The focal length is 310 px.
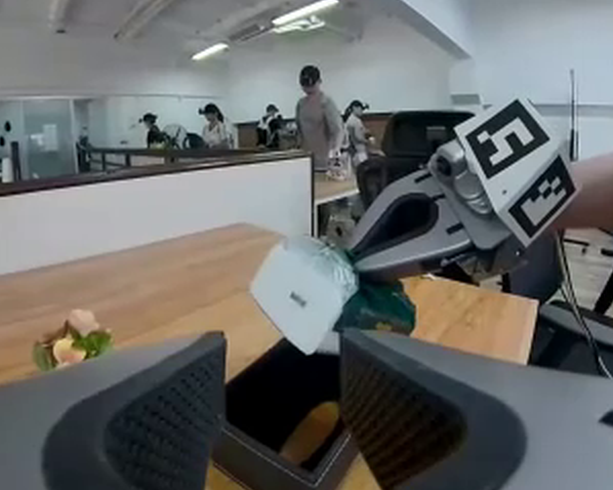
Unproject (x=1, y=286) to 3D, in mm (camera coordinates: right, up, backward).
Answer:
(-767, -148, -595)

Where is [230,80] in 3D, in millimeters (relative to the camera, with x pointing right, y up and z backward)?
(-1521, 3287, -5526)

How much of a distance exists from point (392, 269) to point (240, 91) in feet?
20.176

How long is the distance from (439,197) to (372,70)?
5.036 meters

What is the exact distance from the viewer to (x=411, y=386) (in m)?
0.076

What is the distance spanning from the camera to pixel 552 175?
18.0 cm

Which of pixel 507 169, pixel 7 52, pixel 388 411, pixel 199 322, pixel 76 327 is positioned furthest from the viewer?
pixel 7 52

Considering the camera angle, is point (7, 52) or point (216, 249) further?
point (7, 52)

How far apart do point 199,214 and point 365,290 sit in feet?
3.086

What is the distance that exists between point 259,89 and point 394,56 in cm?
257.6

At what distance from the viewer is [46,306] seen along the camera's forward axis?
0.554 m

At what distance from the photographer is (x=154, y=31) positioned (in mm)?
4495

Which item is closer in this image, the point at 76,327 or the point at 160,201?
the point at 76,327

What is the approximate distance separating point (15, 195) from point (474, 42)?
4.905 meters

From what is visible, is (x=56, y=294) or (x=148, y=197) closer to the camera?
(x=56, y=294)

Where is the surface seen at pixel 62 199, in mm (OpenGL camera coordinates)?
(-690, 100, -724)

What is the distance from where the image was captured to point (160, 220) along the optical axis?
3.202 feet

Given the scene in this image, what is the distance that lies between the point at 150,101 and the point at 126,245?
542.7 centimetres

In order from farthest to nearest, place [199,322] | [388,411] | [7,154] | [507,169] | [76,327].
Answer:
[7,154] → [199,322] → [76,327] → [507,169] → [388,411]

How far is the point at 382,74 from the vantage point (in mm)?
4332

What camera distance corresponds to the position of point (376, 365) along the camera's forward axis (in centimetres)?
9.1

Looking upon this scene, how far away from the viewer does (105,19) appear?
3.975m

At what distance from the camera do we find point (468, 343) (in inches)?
19.99
